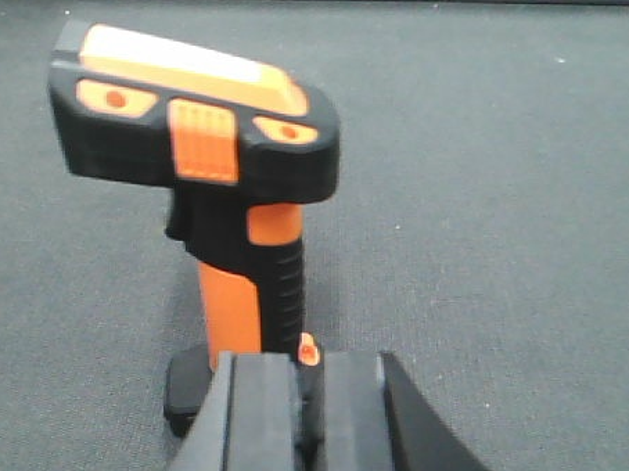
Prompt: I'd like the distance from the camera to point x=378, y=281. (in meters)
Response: 0.418 meters

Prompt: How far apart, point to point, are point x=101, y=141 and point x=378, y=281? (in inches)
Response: 9.2 inches

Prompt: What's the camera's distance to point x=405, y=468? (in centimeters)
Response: 8.6 centimeters

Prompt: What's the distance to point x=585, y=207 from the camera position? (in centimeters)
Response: 48.2 centimeters

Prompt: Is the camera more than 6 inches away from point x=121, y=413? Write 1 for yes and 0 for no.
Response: 1

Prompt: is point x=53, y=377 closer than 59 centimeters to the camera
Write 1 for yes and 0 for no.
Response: 1

